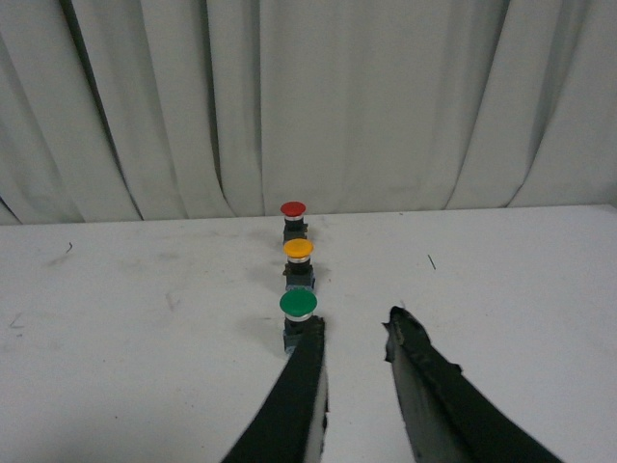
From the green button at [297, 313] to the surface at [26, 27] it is 53.4 cm.
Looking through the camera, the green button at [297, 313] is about 37.9 cm away.
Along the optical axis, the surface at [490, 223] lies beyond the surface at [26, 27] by 14.9 cm.
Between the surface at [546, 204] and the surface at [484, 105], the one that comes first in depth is the surface at [484, 105].
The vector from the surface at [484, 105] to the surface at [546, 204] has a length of 25.7 cm.
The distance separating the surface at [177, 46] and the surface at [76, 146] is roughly 24.1 cm.
